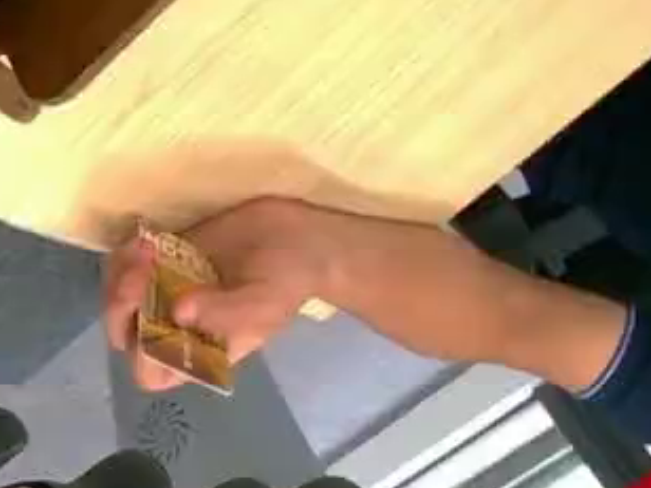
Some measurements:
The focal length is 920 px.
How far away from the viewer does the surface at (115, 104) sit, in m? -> Somewhere near 0.394m.
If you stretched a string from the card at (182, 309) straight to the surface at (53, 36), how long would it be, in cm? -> Looks like 27.2cm.
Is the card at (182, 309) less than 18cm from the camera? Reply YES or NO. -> NO.
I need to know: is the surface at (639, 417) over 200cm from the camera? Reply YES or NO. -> NO.
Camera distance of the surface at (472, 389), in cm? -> The surface at (472, 389) sits about 357.4cm away.
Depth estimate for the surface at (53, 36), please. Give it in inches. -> Somewhere near 7.1in.
